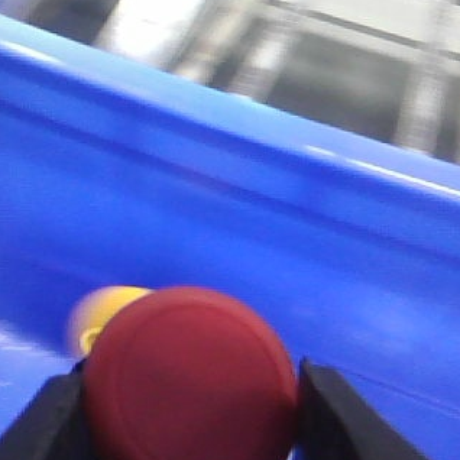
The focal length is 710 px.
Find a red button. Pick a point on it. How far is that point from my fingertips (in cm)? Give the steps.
Where the fingertips would meet: pixel (196, 426), depth ≈ 11.7 cm
Red button: pixel (190, 378), depth ≈ 10.5 cm
Ahead = object depth − fingertip depth = 10.5 − 11.7 = -1.2 cm
Right of the fingertips ≈ -0.1 cm
Down from the fingertips ≈ -1.0 cm
Straight-line distance = √(ahead² + right² + down²) = √((-1.2)² + (-0.1)² + (-1.0)²) = 1.6 cm
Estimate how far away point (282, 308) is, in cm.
31.9
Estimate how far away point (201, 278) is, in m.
0.323
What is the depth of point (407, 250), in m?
0.250
